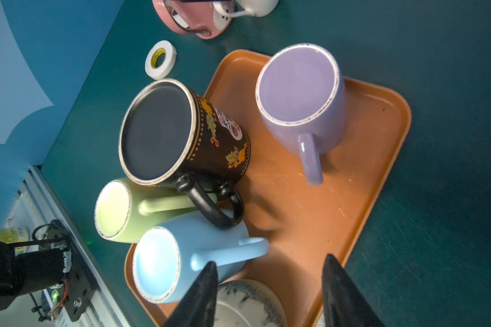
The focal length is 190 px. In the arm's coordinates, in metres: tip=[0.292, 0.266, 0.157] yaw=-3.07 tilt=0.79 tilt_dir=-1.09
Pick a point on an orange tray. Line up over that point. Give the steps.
Orange tray: at (309, 219)
Going straight down, the gripper lands at: (306, 240)
Offset right in the picture ≈ 0.004 m
Offset up in the picture ≈ 0.021 m
Picture right, in the arm's axes = (cos(yaw), sin(yaw)) = (cos(-3.07), sin(-3.07)) = (-0.997, -0.072)
Picture up, in the arm's axes = (-sin(yaw), cos(yaw)) = (0.072, -0.997)
Move = offset right × picture right + offset up × picture up = 0.004 × (-0.997, -0.072) + 0.021 × (0.072, -0.997) = (-0.002, -0.021) m
Goal = tip + move = (0.292, 0.266) + (-0.002, -0.021) = (0.290, 0.245) m
Length of the move = √((-0.002)² + (-0.021)²) = 0.021 m
Lined up before moving (within 0.02 m)? 0.021 ≥ 0.02, so no
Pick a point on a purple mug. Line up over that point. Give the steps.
Purple mug: at (300, 93)
Going straight down, the gripper lands at: (306, 240)
Offset right in the picture ≈ 0.015 m (measured parallel to the ground, though from here the point appears left of the landing spot)
Offset up in the picture ≈ 0.119 m
Picture right, in the arm's axes = (cos(yaw), sin(yaw)) = (cos(-3.07), sin(-3.07)) = (-0.997, -0.072)
Picture up, in the arm's axes = (-sin(yaw), cos(yaw)) = (0.072, -0.997)
Move = offset right × picture right + offset up × picture up = 0.015 × (-0.997, -0.072) + 0.119 × (0.072, -0.997) = (-0.006, -0.120) m
Goal = tip + move = (0.292, 0.266) + (-0.006, -0.120) = (0.286, 0.146) m
Length of the move = √((-0.006)² + (-0.120)²) = 0.120 m
Lined up before moving (within 0.02 m)? 0.120 ≥ 0.02, so no
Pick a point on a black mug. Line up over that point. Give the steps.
Black mug: at (184, 147)
Going straight down, the gripper lands at: (306, 240)
Offset right in the picture ≈ -0.087 m
Offset up in the picture ≈ 0.079 m
Picture right, in the arm's axes = (cos(yaw), sin(yaw)) = (cos(-3.07), sin(-3.07)) = (-0.997, -0.072)
Picture up, in the arm's axes = (-sin(yaw), cos(yaw)) = (0.072, -0.997)
Move = offset right × picture right + offset up × picture up = -0.087 × (-0.997, -0.072) + 0.079 × (0.072, -0.997) = (0.092, -0.072) m
Goal = tip + move = (0.292, 0.266) + (0.092, -0.072) = (0.384, 0.194) m
Length of the move = √(0.092² + (-0.072)²) = 0.117 m
Lined up before moving (within 0.02 m)? 0.117 ≥ 0.02, so no
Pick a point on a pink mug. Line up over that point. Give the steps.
Pink mug: at (188, 17)
Going straight down, the gripper lands at: (306, 240)
Offset right in the picture ≈ -0.144 m
Offset up in the picture ≈ 0.285 m
Picture right, in the arm's axes = (cos(yaw), sin(yaw)) = (cos(-3.07), sin(-3.07)) = (-0.997, -0.072)
Picture up, in the arm's axes = (-sin(yaw), cos(yaw)) = (0.072, -0.997)
Move = offset right × picture right + offset up × picture up = -0.144 × (-0.997, -0.072) + 0.285 × (0.072, -0.997) = (0.164, -0.274) m
Goal = tip + move = (0.292, 0.266) + (0.164, -0.274) = (0.456, -0.008) m
Length of the move = √(0.164² + (-0.274)²) = 0.319 m
Lined up before moving (within 0.02 m)? 0.319 ≥ 0.02, so no
